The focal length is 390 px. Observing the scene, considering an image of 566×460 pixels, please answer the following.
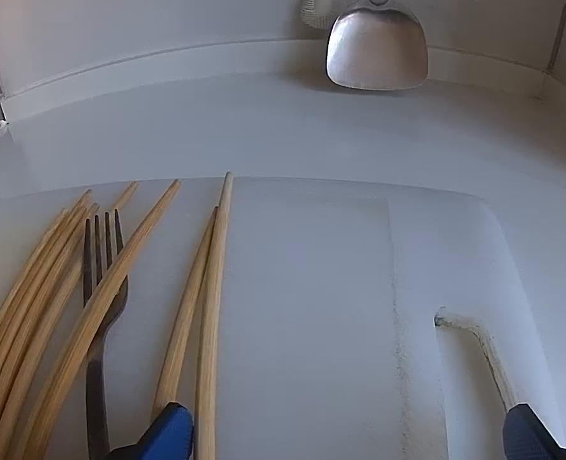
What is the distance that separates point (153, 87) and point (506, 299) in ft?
1.42

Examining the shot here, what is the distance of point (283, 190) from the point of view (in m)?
0.21

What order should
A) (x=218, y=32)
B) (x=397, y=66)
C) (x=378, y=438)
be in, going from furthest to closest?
(x=218, y=32)
(x=397, y=66)
(x=378, y=438)

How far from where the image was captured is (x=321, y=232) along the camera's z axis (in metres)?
0.18

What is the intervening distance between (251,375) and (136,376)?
1.70 inches

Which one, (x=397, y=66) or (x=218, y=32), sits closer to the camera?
(x=397, y=66)

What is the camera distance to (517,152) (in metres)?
0.27

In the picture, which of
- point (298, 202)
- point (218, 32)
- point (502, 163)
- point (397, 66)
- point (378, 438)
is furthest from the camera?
point (218, 32)

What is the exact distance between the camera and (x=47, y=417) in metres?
0.11

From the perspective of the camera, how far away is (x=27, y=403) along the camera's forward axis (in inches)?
4.65

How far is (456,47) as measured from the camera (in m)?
0.39

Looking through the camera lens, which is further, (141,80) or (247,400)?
(141,80)

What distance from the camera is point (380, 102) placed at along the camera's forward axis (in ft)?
1.11

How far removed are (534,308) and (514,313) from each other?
0.073 feet

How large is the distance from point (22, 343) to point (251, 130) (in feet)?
0.72

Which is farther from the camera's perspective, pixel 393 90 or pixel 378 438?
pixel 393 90

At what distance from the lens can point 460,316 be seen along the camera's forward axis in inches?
5.52

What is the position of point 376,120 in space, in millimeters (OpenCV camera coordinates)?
(73, -93, 307)

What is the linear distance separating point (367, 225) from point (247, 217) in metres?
0.06

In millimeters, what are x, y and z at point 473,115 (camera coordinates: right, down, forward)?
(172, -116, 326)

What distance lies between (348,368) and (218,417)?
47 millimetres

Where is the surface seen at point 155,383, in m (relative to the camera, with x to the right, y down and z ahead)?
(-0.047, 0.051, 0.126)

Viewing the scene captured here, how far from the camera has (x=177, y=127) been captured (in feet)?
1.04
